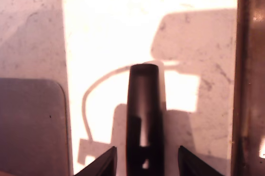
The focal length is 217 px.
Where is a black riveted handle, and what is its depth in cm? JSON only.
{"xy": [144, 112], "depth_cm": 12.2}
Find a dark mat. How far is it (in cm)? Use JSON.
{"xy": [26, 126], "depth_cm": 18.5}
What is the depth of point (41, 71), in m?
0.18
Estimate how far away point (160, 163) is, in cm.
12.3
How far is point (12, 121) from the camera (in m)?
0.19
